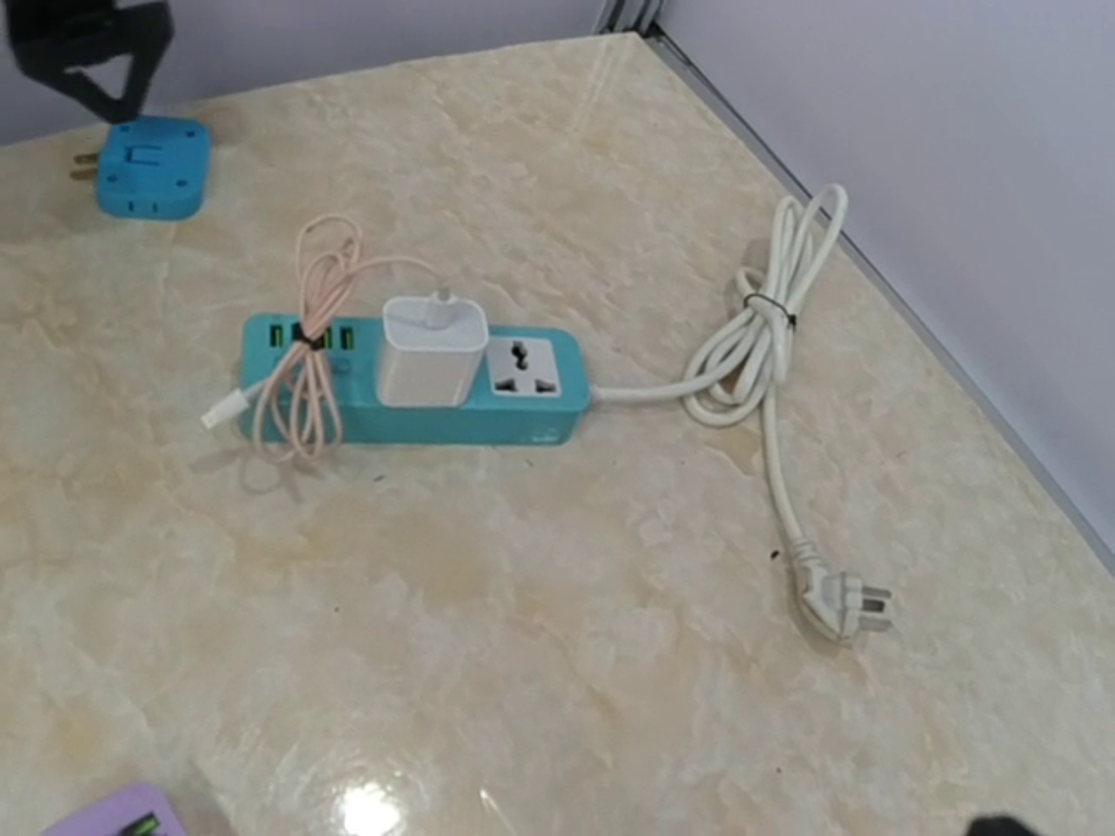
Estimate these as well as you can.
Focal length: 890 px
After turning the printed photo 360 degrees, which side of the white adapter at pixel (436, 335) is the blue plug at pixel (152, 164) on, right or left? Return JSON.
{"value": "left"}

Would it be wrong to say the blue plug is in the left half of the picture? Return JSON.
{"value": "no"}

